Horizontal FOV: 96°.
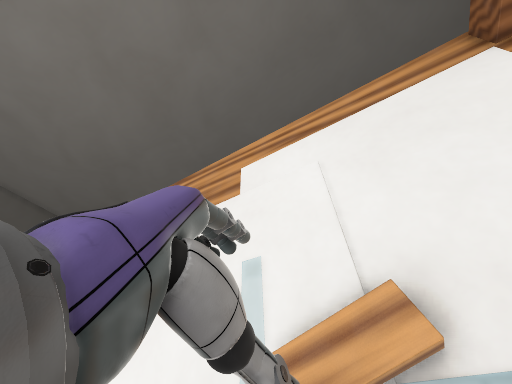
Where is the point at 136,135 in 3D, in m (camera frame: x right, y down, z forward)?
(-0.753, -0.356, 1.459)

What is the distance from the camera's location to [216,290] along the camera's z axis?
0.086 metres

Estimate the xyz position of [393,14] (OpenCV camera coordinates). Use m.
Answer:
(0.627, -0.810, 1.056)

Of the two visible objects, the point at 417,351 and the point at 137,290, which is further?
the point at 417,351

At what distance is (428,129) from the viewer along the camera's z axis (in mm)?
503

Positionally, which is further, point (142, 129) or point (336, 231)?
point (142, 129)

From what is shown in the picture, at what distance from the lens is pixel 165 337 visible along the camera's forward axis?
51.5cm

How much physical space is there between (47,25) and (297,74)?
1.190 metres

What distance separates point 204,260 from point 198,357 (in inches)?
18.59

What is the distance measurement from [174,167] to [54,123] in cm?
72.0

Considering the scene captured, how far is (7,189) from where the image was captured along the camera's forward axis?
69.09 inches

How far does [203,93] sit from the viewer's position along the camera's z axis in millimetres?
1285

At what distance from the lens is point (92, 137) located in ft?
4.795

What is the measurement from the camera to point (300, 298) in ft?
1.363

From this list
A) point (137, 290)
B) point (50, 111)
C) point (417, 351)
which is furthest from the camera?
point (50, 111)

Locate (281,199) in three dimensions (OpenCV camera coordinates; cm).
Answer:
(6.6, 1.9, 59.6)

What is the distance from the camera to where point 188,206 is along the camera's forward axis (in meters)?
0.110

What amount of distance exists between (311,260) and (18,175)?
219.6cm

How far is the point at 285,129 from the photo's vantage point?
32.03 inches

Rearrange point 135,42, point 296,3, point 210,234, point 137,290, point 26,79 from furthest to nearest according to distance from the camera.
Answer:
1. point 26,79
2. point 135,42
3. point 296,3
4. point 210,234
5. point 137,290

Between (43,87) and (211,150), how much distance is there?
3.088 feet

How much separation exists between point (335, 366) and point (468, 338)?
166mm

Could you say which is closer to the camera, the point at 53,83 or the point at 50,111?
the point at 53,83
